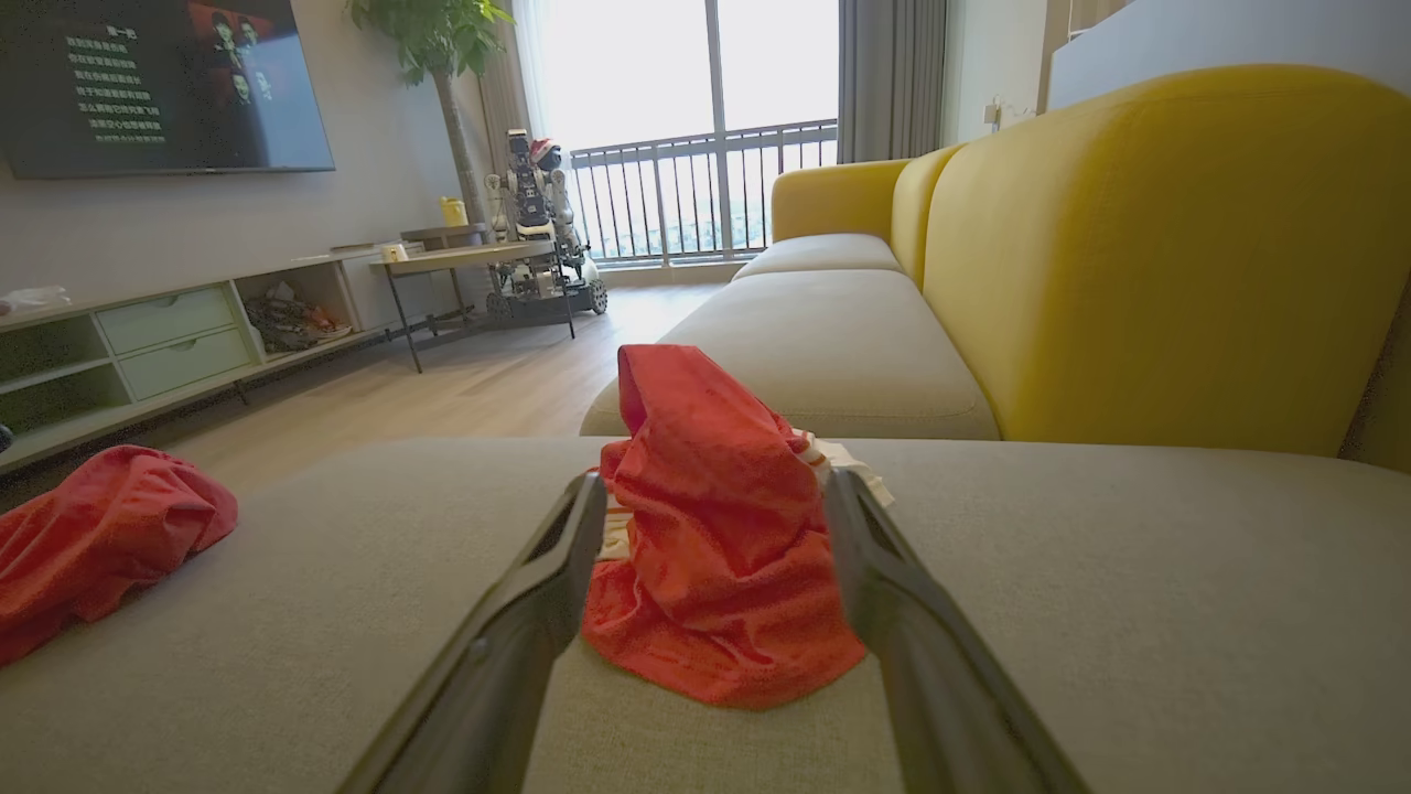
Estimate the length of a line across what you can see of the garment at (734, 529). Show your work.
Real size ≈ 15.0 cm
Opposite edges: (717, 705), (749, 392)
Apparent size = sqrt((749 - 717)^2 + (705 - 392)^2) = 315 px
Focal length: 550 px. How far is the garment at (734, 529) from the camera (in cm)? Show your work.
Depth = focal length * real size / apparent size = 550 * 15.0 / 315 = 26.2 cm
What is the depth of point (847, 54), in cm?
301.7
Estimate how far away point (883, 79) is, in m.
3.001
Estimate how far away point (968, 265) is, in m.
0.890
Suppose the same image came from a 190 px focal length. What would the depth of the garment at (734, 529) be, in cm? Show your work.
Depth = focal length * real size / apparent size = 190 * 15.0 / 315 = 9.0 cm
